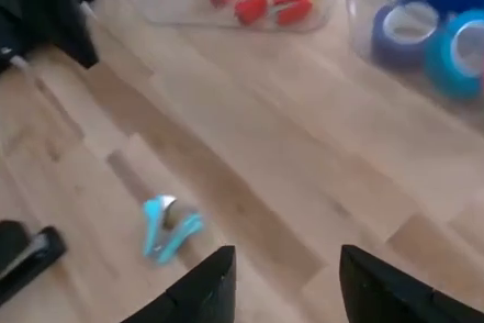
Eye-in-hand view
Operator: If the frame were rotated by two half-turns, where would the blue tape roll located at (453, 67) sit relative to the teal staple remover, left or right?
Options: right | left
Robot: right
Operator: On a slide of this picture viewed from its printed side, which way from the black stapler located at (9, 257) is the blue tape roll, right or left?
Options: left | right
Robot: right
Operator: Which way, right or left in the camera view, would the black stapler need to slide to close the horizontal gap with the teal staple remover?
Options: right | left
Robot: right
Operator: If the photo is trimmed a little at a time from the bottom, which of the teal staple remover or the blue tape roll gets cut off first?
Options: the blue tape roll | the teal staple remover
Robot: the teal staple remover
